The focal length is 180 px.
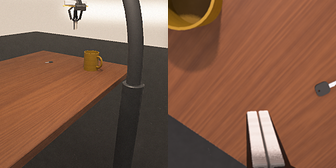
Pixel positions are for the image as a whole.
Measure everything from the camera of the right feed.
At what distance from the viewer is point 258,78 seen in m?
0.312

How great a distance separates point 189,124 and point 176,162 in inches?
37.98

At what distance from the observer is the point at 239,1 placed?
267mm

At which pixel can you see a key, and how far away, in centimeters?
[325, 87], 32.3 centimeters

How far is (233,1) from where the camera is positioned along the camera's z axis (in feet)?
0.876

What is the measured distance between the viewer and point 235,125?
342mm

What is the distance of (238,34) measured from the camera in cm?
28.4

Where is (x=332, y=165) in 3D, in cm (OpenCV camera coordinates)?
(16.2, 16.3, 38.9)

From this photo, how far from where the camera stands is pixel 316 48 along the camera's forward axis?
0.302 metres

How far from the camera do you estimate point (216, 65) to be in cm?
29.9

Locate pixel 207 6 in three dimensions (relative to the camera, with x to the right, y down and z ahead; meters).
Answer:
(-0.066, -0.115, 0.263)

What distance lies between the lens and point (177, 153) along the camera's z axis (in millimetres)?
1103
